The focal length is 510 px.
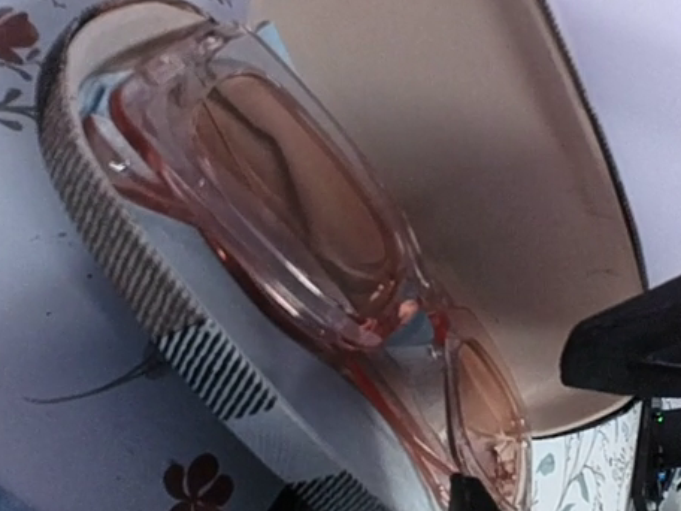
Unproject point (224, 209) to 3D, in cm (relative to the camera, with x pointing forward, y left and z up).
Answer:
(7.6, 1.8, 0.7)

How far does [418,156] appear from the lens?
0.112 metres

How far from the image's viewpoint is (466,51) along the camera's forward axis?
98 millimetres

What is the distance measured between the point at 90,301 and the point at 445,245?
81 millimetres

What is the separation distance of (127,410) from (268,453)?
0.029 meters

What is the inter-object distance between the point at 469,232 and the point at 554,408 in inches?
2.50

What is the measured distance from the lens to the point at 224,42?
8.6cm

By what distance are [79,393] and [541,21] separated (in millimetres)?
112

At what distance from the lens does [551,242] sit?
11.6cm

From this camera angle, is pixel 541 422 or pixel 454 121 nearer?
pixel 454 121

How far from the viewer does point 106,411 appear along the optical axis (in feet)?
0.259

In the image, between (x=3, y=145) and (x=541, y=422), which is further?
(x=541, y=422)

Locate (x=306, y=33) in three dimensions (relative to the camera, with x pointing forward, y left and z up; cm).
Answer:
(10.1, 0.8, 4.7)

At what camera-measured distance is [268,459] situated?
72mm

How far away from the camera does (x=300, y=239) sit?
0.088 metres

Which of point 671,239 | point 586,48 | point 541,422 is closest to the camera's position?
point 541,422

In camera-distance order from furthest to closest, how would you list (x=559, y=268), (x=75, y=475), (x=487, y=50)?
1. (x=559, y=268)
2. (x=487, y=50)
3. (x=75, y=475)

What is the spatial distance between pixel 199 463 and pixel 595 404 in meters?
0.112

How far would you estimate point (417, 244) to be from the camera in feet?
0.392

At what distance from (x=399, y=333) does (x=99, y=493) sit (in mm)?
64

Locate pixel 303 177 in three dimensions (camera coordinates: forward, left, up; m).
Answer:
(0.092, 0.007, 0.014)

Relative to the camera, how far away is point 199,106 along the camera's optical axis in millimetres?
78
